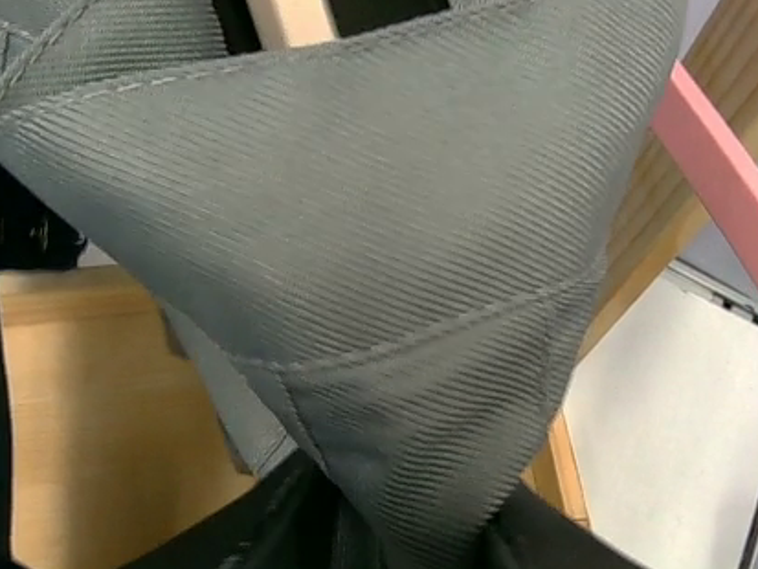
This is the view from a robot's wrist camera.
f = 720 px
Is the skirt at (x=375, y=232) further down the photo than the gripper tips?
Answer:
No.
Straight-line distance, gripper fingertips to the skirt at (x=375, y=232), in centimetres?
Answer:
It's 7.5 centimetres.
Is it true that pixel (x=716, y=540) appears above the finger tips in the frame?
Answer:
No.
